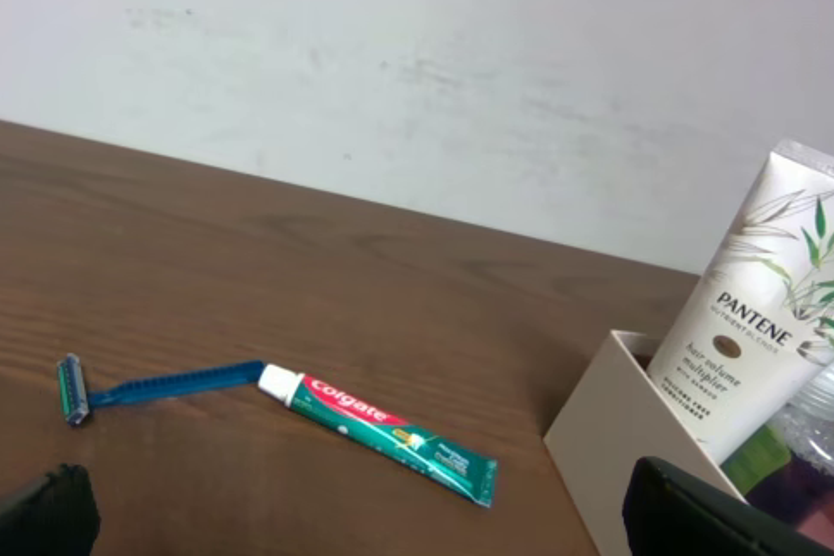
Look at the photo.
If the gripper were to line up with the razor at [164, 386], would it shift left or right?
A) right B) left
B) left
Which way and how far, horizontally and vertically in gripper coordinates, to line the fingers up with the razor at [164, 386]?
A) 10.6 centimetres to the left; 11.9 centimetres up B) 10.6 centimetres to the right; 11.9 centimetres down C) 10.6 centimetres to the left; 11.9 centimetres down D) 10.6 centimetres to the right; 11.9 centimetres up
C) 10.6 centimetres to the left; 11.9 centimetres down
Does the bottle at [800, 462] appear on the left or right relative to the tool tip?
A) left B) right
B) right
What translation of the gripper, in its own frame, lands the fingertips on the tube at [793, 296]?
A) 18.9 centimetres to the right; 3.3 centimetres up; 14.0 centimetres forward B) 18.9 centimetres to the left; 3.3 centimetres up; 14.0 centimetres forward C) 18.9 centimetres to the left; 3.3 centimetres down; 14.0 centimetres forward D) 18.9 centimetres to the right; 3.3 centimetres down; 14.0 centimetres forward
D) 18.9 centimetres to the right; 3.3 centimetres down; 14.0 centimetres forward
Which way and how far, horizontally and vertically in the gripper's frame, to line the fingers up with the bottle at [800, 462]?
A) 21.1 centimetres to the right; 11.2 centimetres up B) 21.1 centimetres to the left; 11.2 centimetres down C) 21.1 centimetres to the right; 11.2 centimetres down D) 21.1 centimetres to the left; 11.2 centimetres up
C) 21.1 centimetres to the right; 11.2 centimetres down
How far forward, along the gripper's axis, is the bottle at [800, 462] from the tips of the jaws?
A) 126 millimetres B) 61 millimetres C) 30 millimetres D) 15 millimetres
A) 126 millimetres
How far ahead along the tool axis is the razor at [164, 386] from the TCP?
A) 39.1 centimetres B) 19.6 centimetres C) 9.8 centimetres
B) 19.6 centimetres
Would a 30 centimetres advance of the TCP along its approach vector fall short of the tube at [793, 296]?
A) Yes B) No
B) No
